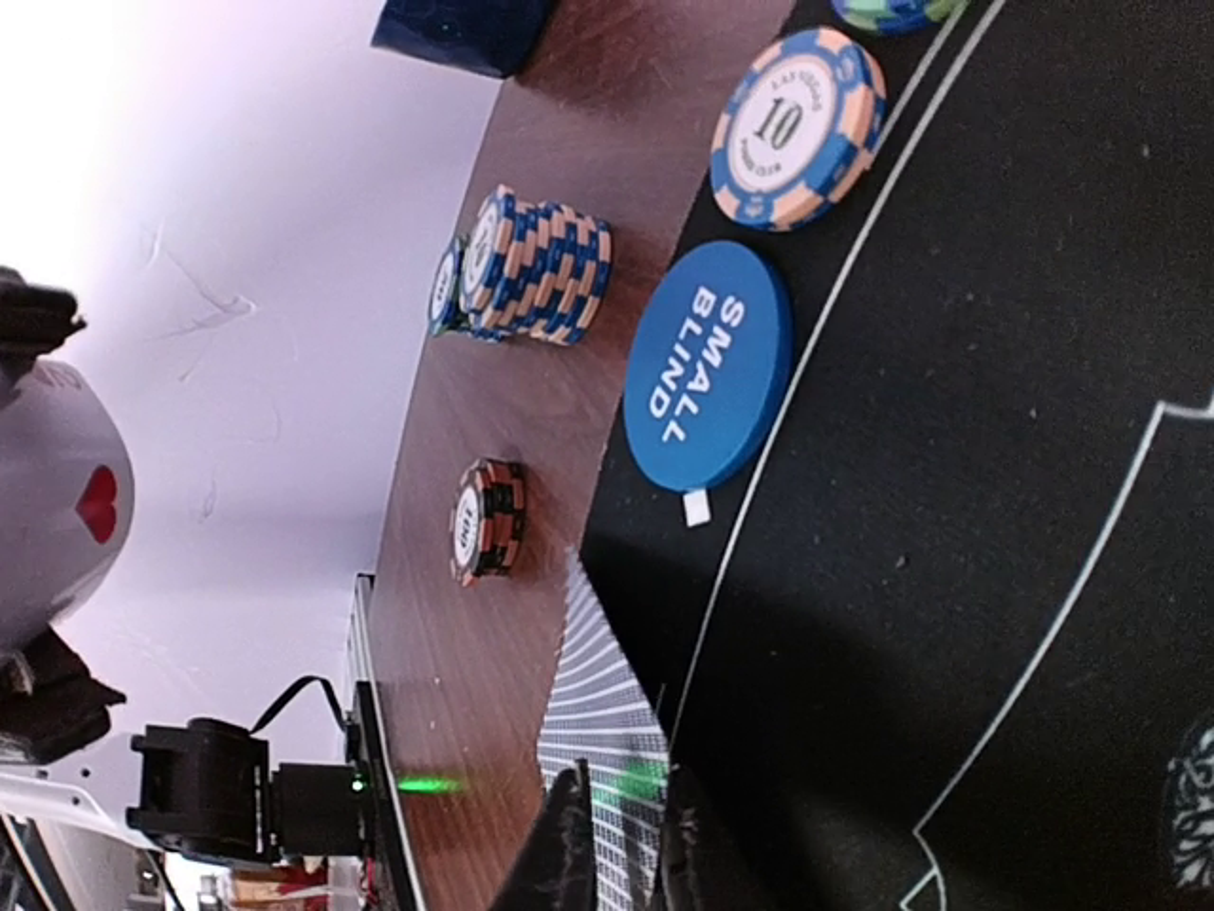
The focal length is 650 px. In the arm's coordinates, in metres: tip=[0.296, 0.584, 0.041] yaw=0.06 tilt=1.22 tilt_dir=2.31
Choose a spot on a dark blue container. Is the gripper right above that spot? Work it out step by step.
Dark blue container: pixel (478, 37)
Going straight down, the gripper lands at: (720, 784)
Offset right in the picture ≈ -0.094 m
Offset up in the picture ≈ 0.325 m
Picture right, in the arm's axes = (cos(yaw), sin(yaw)) = (cos(0.06), sin(0.06)) = (0.998, 0.060)
Picture up, in the arm's axes = (-sin(yaw), cos(yaw)) = (-0.060, 0.998)
Move = offset right × picture right + offset up × picture up = -0.094 × (0.998, 0.060) + 0.325 × (-0.060, 0.998) = (-0.113, 0.319) m
Target = tip + move = (0.296, 0.584) + (-0.113, 0.319) = (0.183, 0.903) m
Length of the move = √((-0.113)² + 0.319²) = 0.338 m
Lined up (within 0.02 m)? 0.338 ≥ 0.02, so no
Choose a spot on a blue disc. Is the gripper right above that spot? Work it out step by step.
Blue disc: pixel (710, 361)
Going straight down, the gripper lands at: (720, 784)
Offset right in the picture ≈ 0.013 m
Offset up in the picture ≈ 0.074 m
Picture right, in the arm's axes = (cos(yaw), sin(yaw)) = (cos(0.06), sin(0.06)) = (0.998, 0.060)
Picture up, in the arm's axes = (-sin(yaw), cos(yaw)) = (-0.060, 0.998)
Move = offset right × picture right + offset up × picture up = 0.013 × (0.998, 0.060) + 0.074 × (-0.060, 0.998) = (0.009, 0.075) m
Target = tip + move = (0.296, 0.584) + (0.009, 0.075) = (0.305, 0.659) m
Length of the move = √(0.009² + 0.075²) = 0.076 m
Lined up (within 0.02 m)? 0.076 ≥ 0.02, so no
